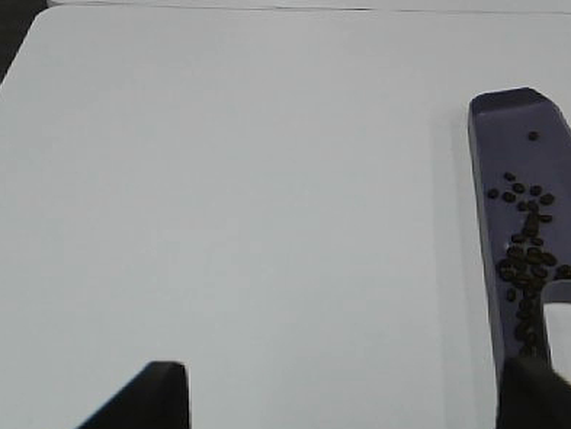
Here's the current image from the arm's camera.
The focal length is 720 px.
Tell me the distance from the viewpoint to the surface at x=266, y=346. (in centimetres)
43.7 cm.
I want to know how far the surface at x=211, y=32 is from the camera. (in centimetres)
64.9 cm.
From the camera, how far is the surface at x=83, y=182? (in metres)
0.533 m.
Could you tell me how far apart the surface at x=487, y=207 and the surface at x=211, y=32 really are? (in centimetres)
30.1 cm.
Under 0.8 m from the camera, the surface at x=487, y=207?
Yep.
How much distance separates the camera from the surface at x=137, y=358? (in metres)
0.435 m.
